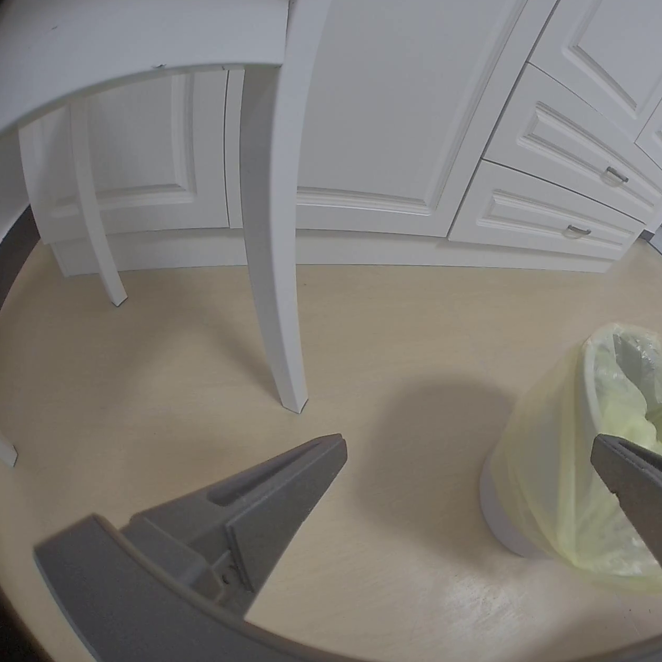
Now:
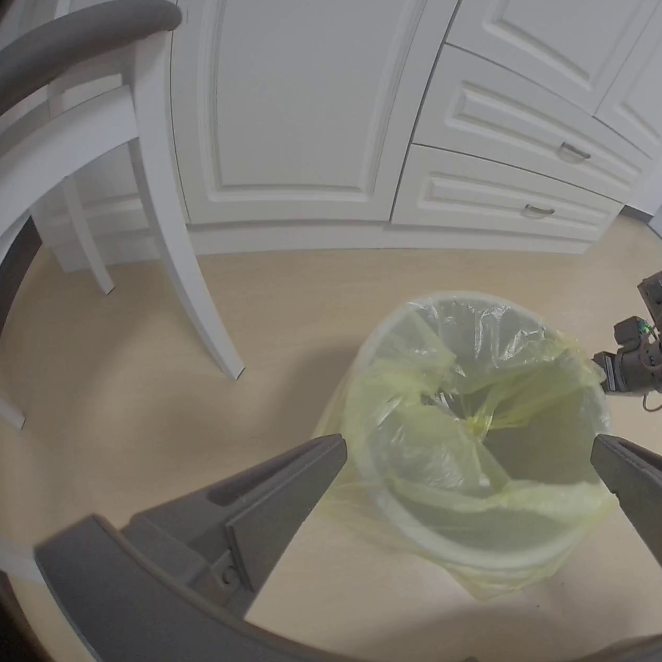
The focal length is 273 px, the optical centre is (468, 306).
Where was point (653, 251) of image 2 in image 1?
[658, 268]
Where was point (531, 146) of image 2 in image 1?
[582, 169]
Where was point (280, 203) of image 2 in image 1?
[337, 211]
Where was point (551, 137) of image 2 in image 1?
[599, 161]
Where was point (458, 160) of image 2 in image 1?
[520, 179]
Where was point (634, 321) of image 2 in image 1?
moved
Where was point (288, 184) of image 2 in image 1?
[349, 191]
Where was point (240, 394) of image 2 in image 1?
[308, 431]
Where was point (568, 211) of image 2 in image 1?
[601, 232]
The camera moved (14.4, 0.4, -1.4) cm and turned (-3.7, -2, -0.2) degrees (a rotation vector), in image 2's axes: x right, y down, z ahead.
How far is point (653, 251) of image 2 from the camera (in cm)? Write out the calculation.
In image 1: (658, 268)
Lens distortion: too large to triangulate
Estimated depth ≈ 164.0 cm
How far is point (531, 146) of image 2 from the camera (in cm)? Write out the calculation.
In image 1: (582, 169)
Lens distortion: too large to triangulate
Estimated depth ≈ 54.9 cm
